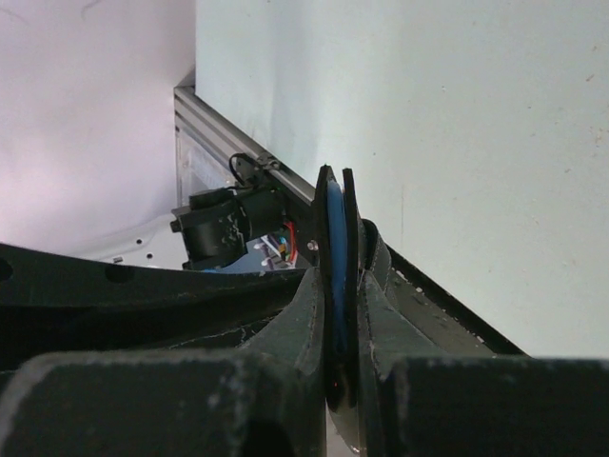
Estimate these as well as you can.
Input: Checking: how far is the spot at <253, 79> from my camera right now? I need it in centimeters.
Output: 54.0
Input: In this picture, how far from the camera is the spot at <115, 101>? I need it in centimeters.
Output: 68.4
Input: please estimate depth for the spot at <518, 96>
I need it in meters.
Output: 0.287
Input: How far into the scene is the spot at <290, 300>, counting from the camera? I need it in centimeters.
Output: 17.2
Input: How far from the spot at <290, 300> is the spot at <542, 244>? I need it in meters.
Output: 0.233
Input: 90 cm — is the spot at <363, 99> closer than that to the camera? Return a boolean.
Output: True
